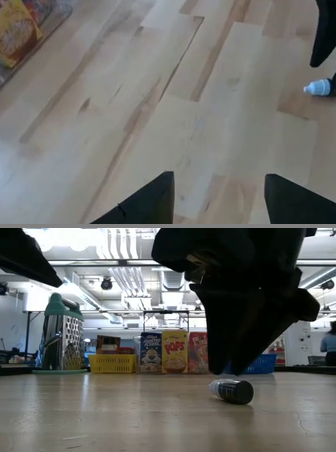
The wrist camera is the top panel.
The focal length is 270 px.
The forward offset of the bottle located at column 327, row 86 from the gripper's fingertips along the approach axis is 7.7 in.
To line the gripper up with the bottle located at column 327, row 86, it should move 5.2 in right and 0.3 in up.
